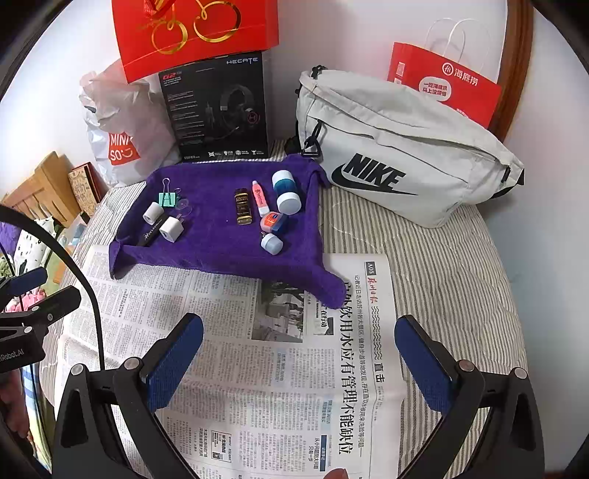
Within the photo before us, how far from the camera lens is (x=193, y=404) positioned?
195 millimetres

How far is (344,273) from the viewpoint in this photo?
11.63 inches

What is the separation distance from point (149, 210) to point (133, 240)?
6.0 centimetres

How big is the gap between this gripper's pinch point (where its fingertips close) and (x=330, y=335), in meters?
0.14

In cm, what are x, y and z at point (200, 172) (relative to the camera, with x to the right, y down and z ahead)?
(-19.5, -15.2, 39.6)

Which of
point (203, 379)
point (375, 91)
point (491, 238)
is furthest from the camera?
point (491, 238)

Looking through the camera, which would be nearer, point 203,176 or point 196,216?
point 196,216

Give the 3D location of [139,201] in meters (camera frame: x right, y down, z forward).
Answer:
(-0.302, -0.093, 0.344)

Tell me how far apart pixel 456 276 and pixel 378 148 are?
23.4 cm

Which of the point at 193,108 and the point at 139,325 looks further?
the point at 193,108

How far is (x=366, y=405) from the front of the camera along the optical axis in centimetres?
19.8

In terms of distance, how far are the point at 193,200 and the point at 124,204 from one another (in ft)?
0.66

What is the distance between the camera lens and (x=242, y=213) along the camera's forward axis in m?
0.34

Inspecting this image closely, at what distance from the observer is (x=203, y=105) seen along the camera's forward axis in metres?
0.34

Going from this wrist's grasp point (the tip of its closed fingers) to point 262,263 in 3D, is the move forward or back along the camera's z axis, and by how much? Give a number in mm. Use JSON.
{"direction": "forward", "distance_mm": 138}

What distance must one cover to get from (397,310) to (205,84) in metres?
0.49

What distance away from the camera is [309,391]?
0.680ft

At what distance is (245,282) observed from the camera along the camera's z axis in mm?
291

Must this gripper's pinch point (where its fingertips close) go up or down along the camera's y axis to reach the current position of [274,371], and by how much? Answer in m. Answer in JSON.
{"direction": "down", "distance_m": 0.098}

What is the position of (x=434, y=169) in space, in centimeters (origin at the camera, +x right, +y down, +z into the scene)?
(19.6, -11.7, 27.1)

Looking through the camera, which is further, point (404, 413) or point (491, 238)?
point (491, 238)

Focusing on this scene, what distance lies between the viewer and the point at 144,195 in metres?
0.35

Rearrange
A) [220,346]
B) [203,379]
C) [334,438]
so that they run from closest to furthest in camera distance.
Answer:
[334,438] → [203,379] → [220,346]

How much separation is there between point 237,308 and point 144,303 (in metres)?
0.15

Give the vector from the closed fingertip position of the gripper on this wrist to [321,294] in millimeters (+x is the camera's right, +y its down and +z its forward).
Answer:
(25, 16, 140)

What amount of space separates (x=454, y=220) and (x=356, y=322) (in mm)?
298

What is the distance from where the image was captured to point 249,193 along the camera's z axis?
0.38 m
